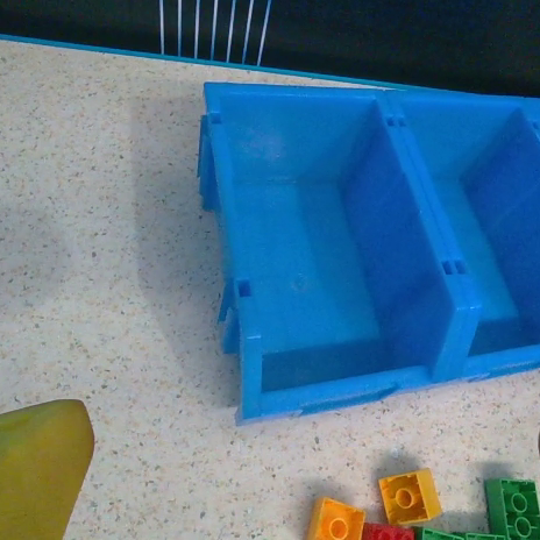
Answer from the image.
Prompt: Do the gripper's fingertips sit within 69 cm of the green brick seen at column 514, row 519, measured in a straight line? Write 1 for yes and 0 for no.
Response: 1

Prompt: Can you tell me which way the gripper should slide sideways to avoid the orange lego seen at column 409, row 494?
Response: left

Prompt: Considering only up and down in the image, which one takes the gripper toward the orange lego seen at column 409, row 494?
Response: down

